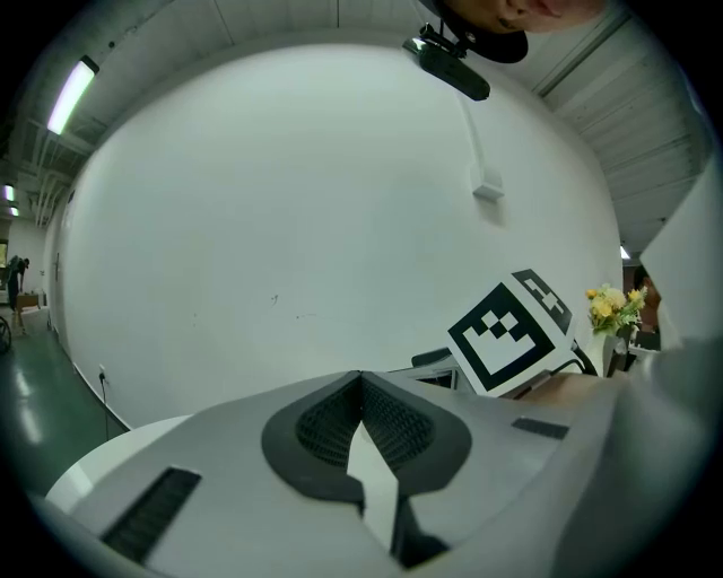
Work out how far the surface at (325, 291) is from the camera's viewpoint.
14.5 inches
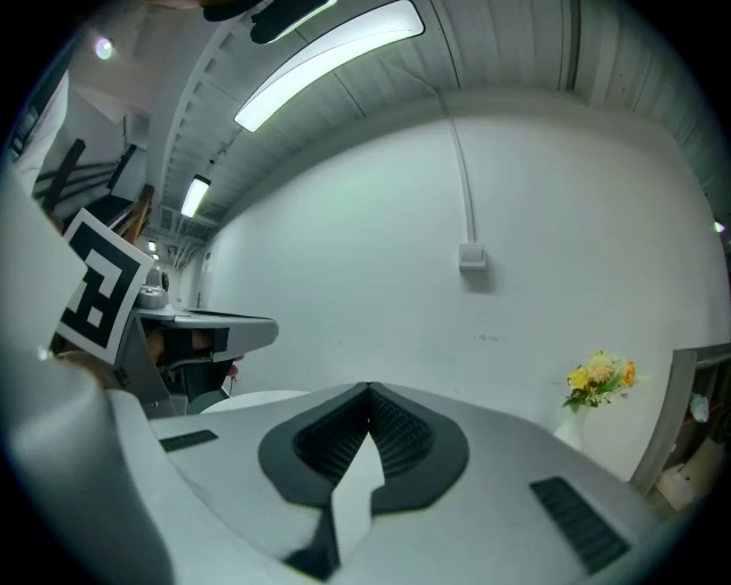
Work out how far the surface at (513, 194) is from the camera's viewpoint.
19.2 inches
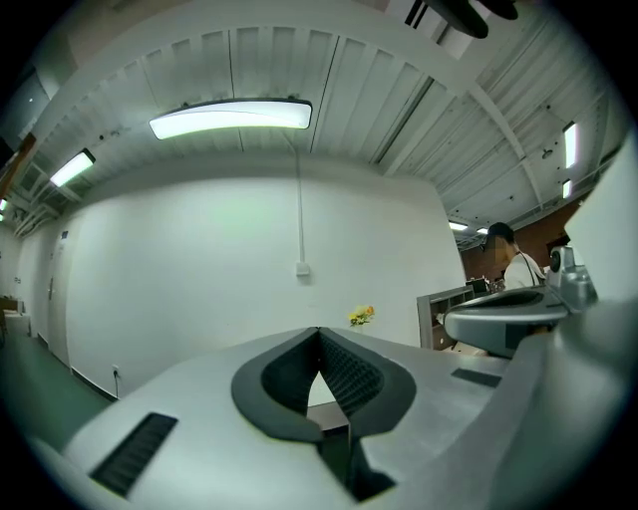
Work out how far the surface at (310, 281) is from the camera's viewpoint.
42.0 inches
